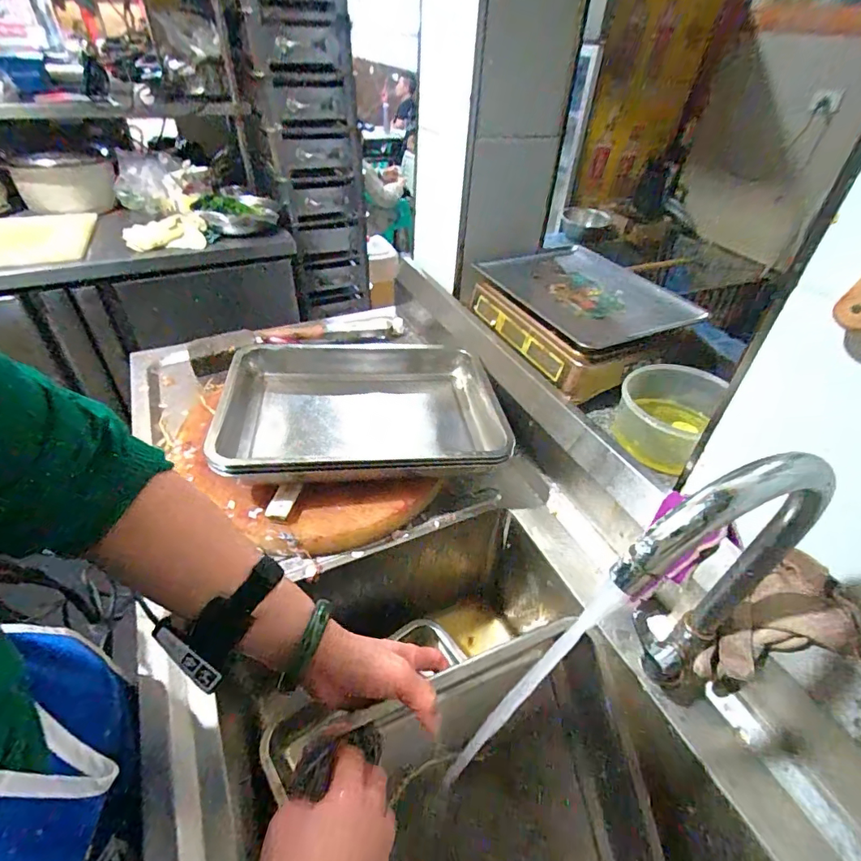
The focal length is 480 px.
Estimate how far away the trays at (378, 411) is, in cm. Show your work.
Edges: (204, 439), (512, 433)
Actual size ≈ 46.7 cm
Apparent size = sqrt((512 - 204)^2 + (439 - 433)^2) = 308 px
Depth = focal length * actual size / apparent size = 480 * 46.7 / 308 = 72.8 cm
